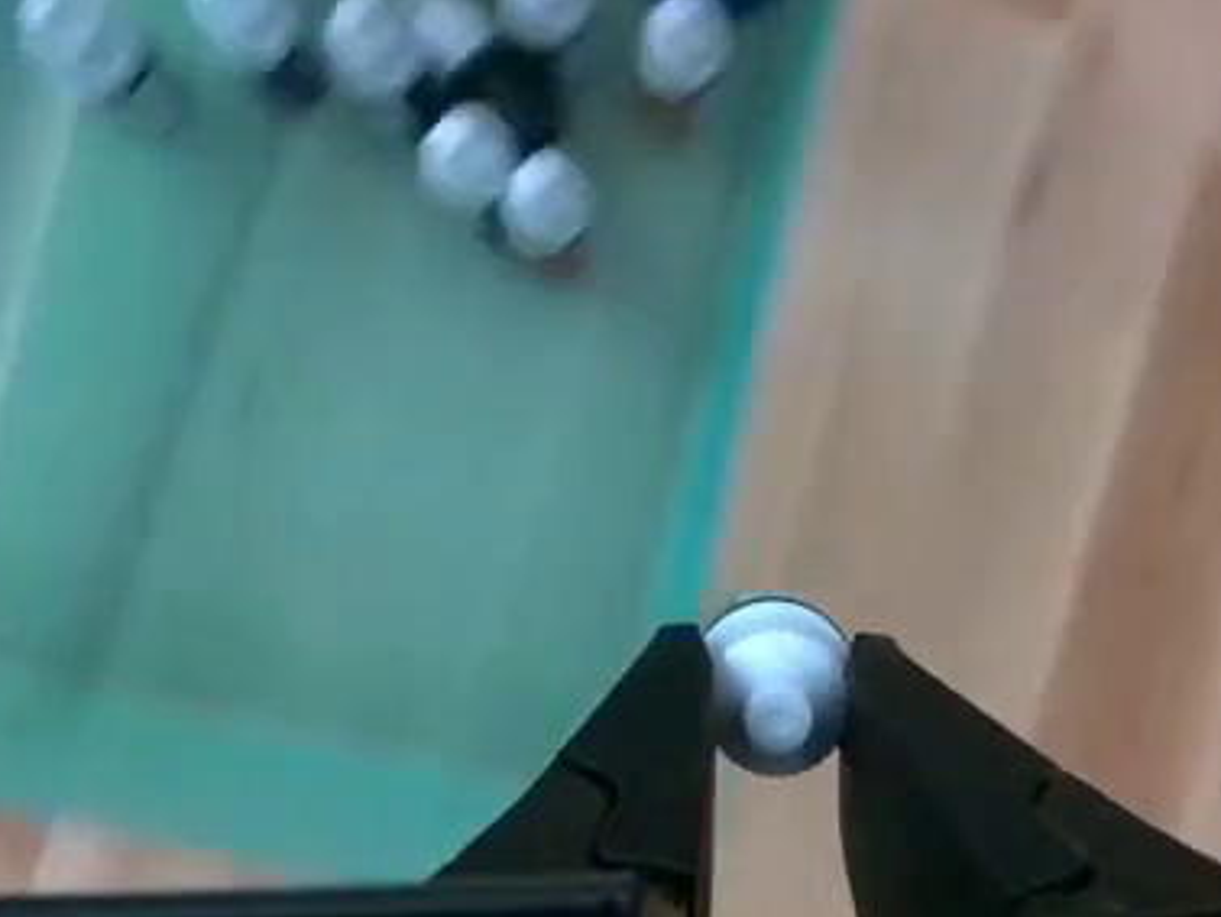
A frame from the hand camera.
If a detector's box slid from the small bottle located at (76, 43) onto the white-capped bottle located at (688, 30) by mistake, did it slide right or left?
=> right
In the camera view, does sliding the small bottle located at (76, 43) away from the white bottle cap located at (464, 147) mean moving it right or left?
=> left
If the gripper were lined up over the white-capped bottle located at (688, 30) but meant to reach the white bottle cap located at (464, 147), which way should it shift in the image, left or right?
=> left
